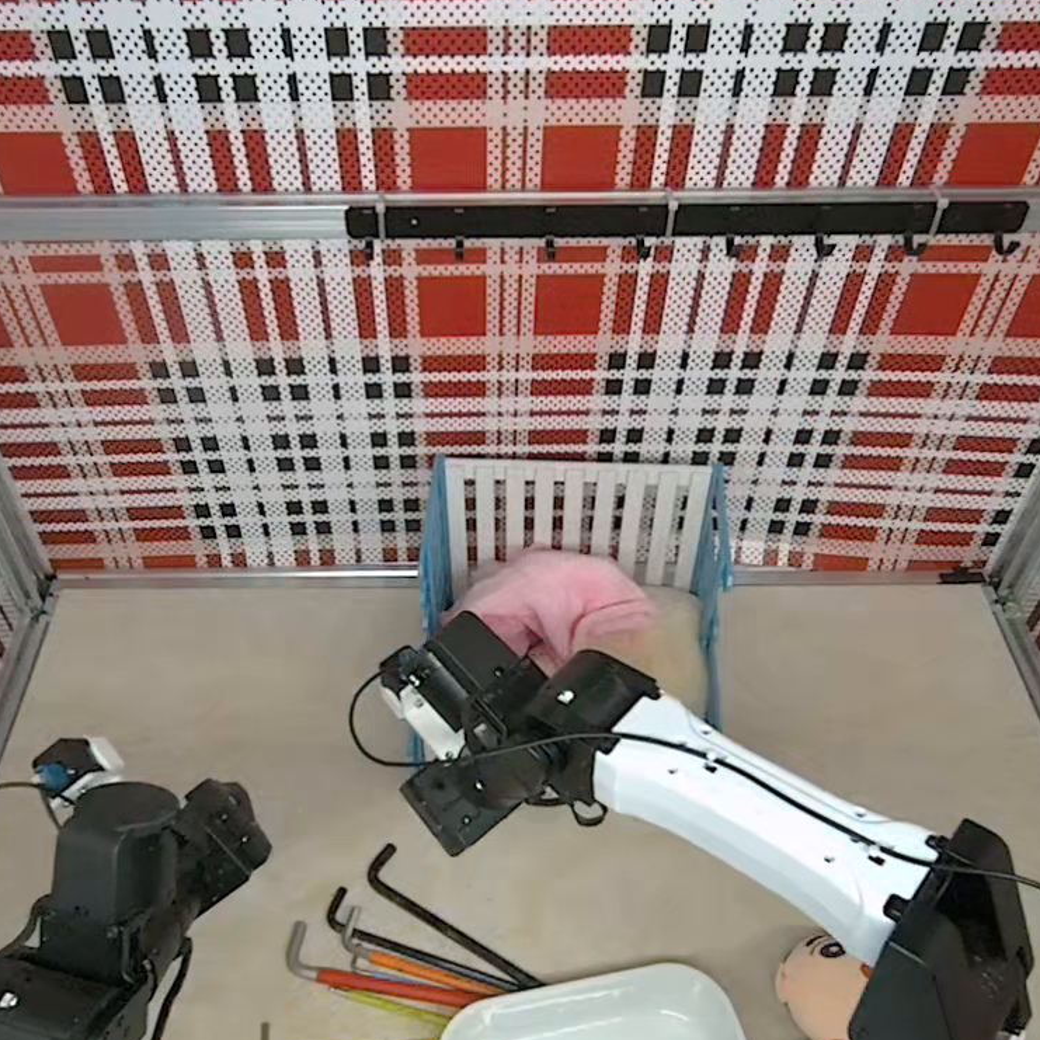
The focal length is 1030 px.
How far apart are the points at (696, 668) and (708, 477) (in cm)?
19.3
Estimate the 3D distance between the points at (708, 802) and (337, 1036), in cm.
48.2
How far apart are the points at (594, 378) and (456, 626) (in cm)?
53.3
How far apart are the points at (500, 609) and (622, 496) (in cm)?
18.8
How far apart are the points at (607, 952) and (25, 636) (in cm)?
79.1
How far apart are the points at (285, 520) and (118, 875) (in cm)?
76.2
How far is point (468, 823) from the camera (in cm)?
75.3
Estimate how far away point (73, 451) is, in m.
1.15
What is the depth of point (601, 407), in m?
1.12
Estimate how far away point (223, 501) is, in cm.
122.3
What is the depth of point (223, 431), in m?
1.14
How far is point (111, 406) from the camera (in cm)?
110.1
